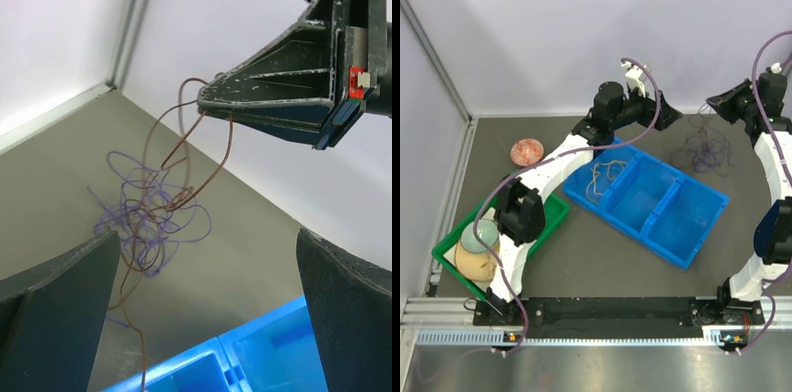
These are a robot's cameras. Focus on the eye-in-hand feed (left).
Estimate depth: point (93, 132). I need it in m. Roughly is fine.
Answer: About 0.55 m.
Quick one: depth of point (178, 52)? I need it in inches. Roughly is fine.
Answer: About 23 in.
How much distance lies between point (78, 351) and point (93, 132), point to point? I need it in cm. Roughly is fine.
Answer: About 49 cm.
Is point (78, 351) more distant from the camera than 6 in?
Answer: No.
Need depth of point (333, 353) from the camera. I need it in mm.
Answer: About 103 mm.
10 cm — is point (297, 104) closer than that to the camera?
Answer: No.
